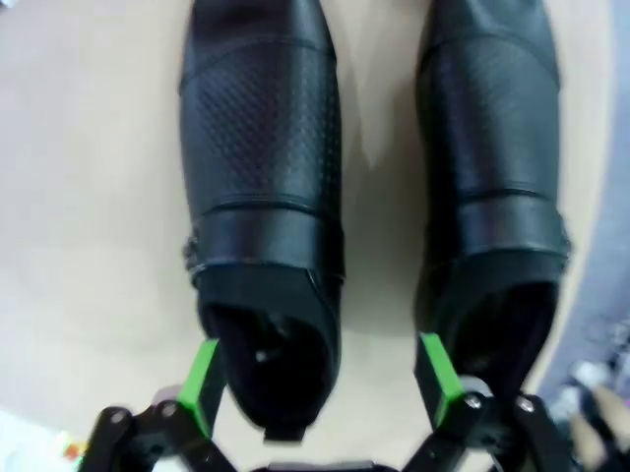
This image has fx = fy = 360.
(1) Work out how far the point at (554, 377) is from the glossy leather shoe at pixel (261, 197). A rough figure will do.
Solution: I'd say 2.01 m.
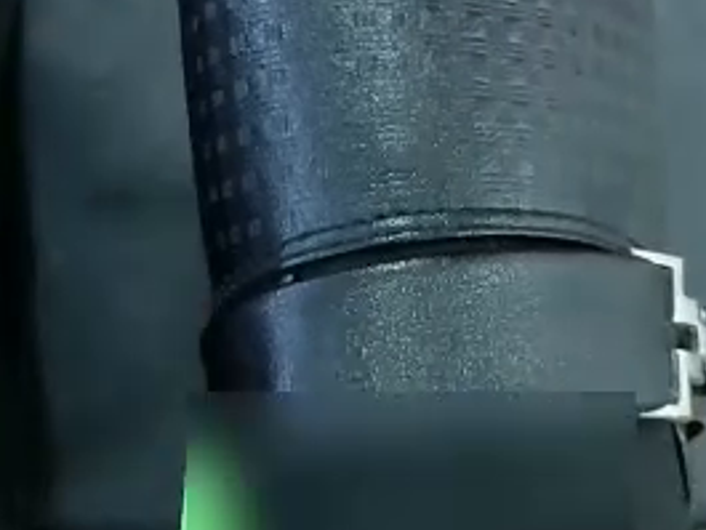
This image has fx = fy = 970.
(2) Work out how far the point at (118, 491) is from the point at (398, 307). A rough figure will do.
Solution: I'd say 0.20 m.
